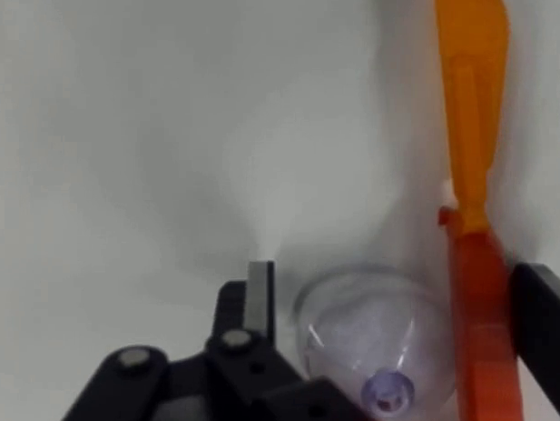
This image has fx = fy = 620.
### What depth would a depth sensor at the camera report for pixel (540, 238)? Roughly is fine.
159 mm.

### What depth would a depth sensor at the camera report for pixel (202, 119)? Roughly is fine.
152 mm.

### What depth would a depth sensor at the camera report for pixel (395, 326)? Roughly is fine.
171 mm.

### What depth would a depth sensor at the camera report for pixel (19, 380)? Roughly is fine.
184 mm.

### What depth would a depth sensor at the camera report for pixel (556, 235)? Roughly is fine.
159 mm.

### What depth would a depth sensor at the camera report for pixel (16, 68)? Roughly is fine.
150 mm.

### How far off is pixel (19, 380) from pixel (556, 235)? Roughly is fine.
157 mm.

